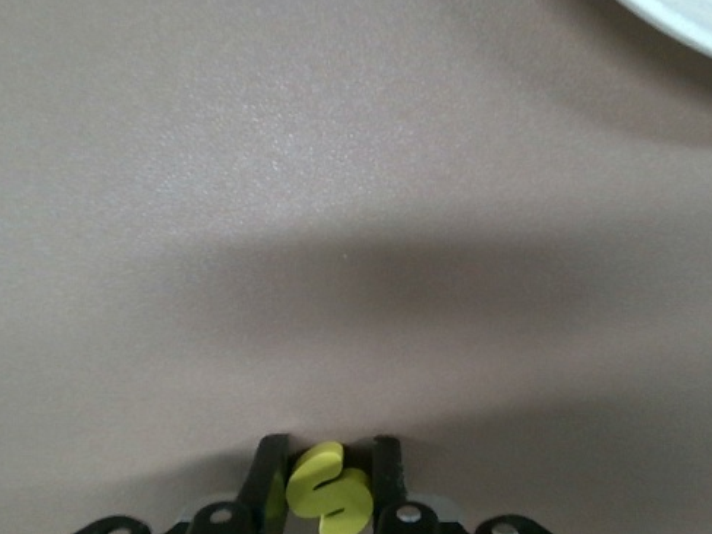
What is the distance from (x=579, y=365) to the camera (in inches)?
6.14

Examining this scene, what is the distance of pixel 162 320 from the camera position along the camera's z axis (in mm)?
158

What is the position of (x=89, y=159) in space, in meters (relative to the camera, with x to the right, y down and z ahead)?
(-0.073, -0.029, 0.155)

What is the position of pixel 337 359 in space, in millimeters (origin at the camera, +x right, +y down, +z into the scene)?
(-5, 26, 158)

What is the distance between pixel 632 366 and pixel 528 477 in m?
0.043

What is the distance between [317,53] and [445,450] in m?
0.115

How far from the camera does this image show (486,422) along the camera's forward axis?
158mm

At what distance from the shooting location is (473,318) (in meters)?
0.156

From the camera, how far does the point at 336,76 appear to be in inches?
5.93

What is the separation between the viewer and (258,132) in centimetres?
15.3

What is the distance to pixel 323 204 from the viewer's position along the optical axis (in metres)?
0.154

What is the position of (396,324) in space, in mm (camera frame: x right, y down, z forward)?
(11, 16, 156)

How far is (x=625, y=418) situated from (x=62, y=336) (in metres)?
0.160

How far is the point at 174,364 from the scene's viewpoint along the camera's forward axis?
15.9cm

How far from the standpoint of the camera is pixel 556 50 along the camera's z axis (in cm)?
14.8

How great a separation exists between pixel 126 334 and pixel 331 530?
0.078 metres

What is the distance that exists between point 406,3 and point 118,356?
12.5 centimetres

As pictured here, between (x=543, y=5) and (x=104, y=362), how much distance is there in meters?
0.155
